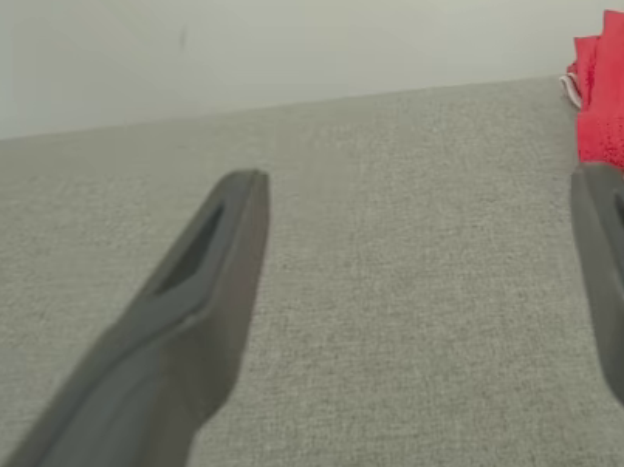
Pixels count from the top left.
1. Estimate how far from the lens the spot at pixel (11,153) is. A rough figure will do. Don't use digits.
four hundred thirty-six millimetres
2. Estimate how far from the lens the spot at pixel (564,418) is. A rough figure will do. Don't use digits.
two hundred fourteen millimetres
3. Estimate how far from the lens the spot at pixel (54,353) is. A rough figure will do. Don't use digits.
two hundred seventy-six millimetres
